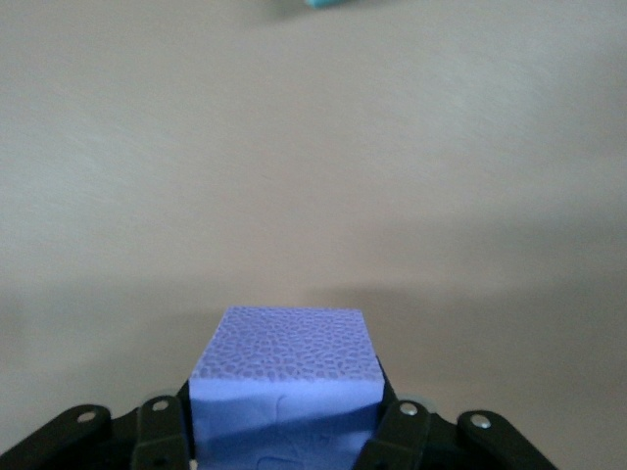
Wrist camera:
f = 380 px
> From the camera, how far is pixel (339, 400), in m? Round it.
0.11 metres
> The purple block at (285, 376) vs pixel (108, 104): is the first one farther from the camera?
nope
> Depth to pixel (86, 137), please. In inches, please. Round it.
9 inches
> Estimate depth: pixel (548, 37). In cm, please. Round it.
24 centimetres
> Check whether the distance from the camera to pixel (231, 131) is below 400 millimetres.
yep
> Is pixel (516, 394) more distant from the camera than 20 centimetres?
yep
